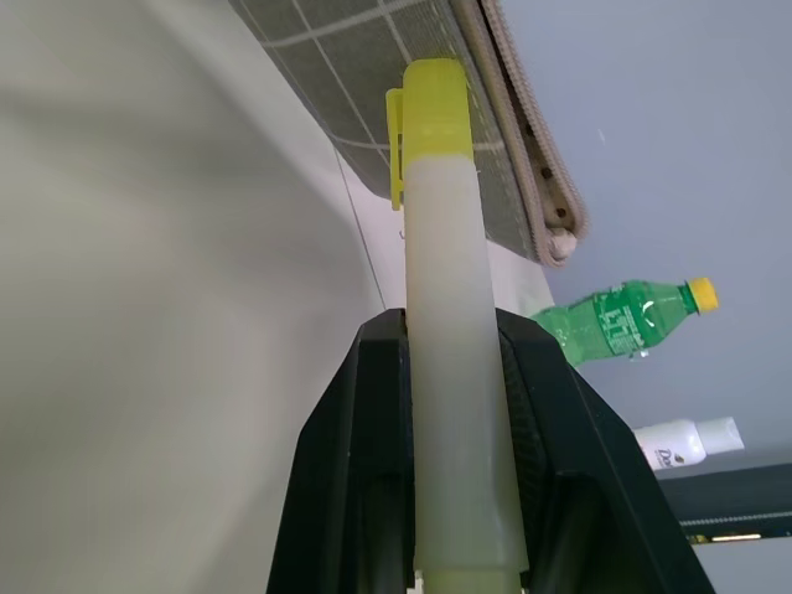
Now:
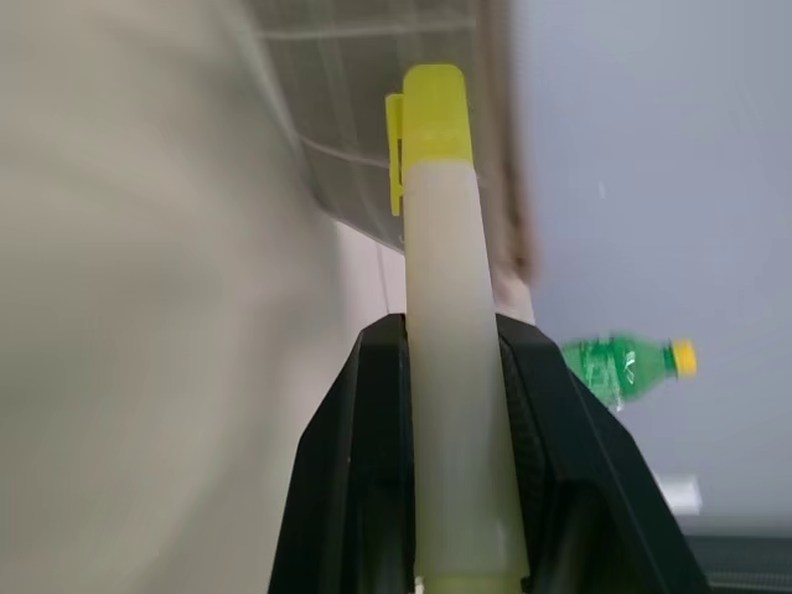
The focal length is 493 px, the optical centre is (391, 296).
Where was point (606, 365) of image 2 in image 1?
[623, 312]
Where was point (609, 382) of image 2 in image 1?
[628, 328]
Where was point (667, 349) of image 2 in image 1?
[684, 288]
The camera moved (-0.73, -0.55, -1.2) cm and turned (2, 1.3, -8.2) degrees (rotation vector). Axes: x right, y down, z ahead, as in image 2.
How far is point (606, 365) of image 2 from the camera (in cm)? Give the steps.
In image 1: (623, 312)
Lens distortion: small
Corrected for the turn = (623, 312) rotated by (-2, -1.3, 8.2) degrees = (604, 361)
Disparity in y = 361 - 365 = -4 px, too small to triangulate
Estimated depth: about 45.7 cm
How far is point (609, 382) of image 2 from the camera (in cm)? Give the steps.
In image 1: (628, 328)
Lens distortion: small
Corrected for the turn = (628, 328) rotated by (-2, -1.3, 8.2) degrees = (607, 377)
Disparity in y = 377 - 382 = -5 px, too small to triangulate
Estimated depth: about 46.7 cm
